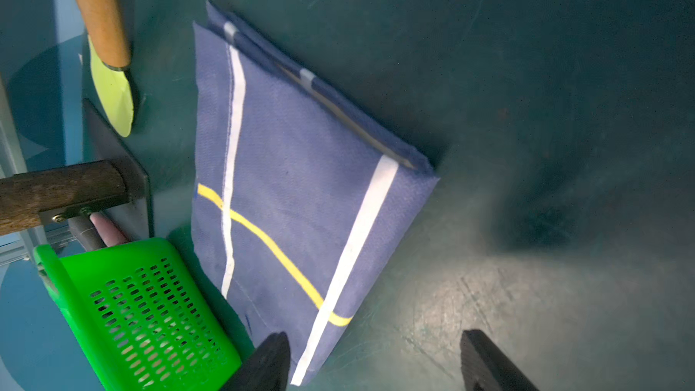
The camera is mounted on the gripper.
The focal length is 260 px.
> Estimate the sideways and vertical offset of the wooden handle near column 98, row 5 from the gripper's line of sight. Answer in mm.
left 187 millimetres; up 125 millimetres
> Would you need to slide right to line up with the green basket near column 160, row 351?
no
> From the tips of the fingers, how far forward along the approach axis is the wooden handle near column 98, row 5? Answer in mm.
about 152 millimetres
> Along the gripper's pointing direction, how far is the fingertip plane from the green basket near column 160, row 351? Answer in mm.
about 105 millimetres
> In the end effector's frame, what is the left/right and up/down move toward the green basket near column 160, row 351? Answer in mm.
left 205 millimetres; down 142 millimetres
